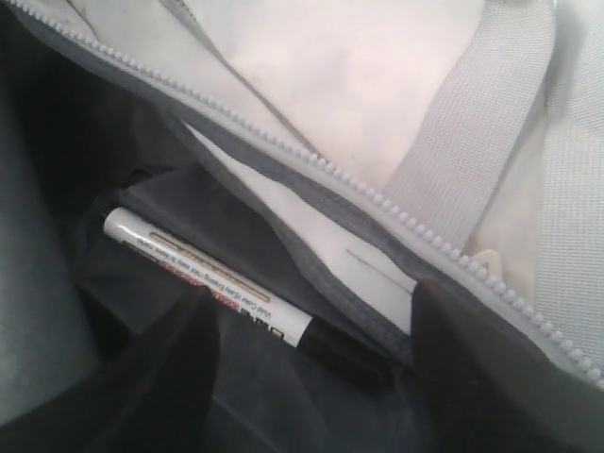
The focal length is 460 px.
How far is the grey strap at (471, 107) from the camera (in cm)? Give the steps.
True span ≈ 4.0 cm
Endpoints: (439, 90), (519, 133)
Span in the image = √((519 - 439)² + (133 - 90)²) = 91 px
Depth = focal length × true span / span in the image = 460 × 4.0 / 91 = 20.2 cm
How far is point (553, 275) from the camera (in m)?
0.178
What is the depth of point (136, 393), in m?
0.073
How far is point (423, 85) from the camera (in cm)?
21.7
